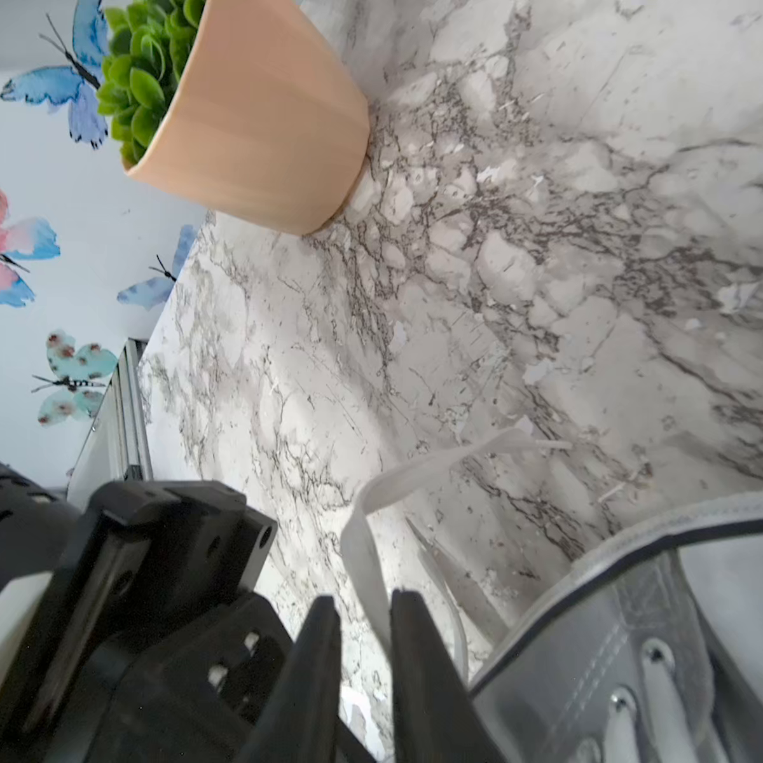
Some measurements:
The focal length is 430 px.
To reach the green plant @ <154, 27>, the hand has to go left.
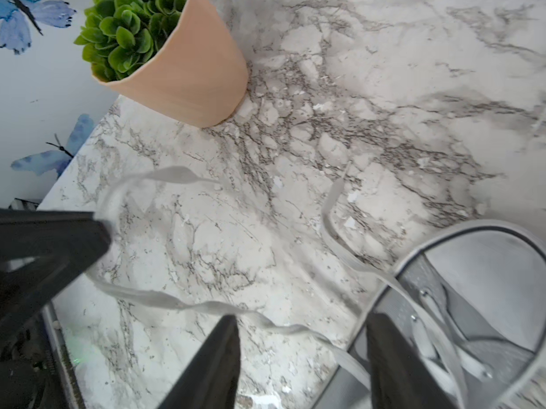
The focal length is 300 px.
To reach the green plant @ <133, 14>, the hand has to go left.
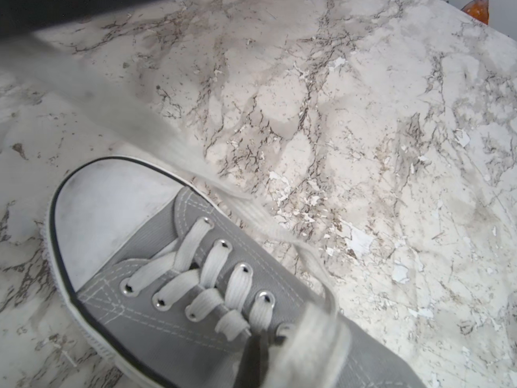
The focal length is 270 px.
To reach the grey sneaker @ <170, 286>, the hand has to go left.
